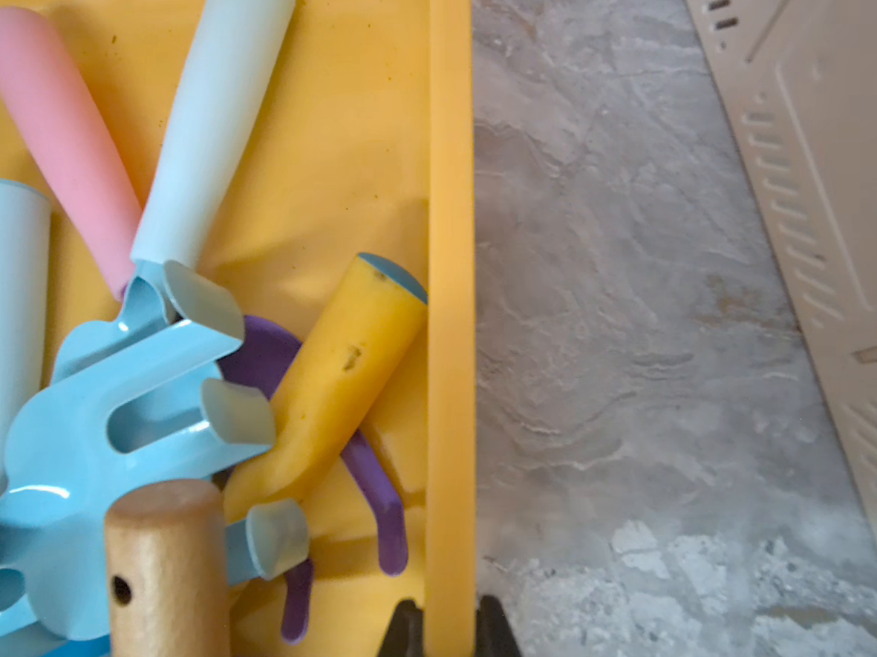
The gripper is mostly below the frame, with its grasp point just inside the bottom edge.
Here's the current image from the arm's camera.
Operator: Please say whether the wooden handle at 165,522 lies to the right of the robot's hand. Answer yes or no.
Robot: no
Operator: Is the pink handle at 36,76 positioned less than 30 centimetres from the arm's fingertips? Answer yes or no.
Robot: yes
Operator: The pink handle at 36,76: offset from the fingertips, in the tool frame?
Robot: left: 12.1 centimetres, up: 8.8 centimetres, forward: 9.8 centimetres
